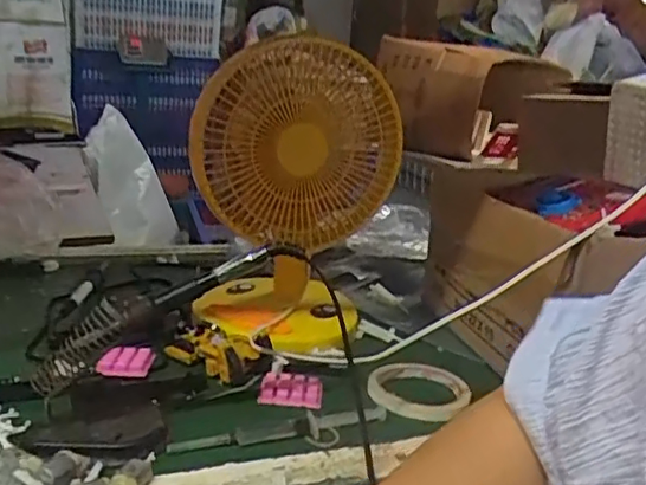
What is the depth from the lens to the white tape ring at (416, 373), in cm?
67.4
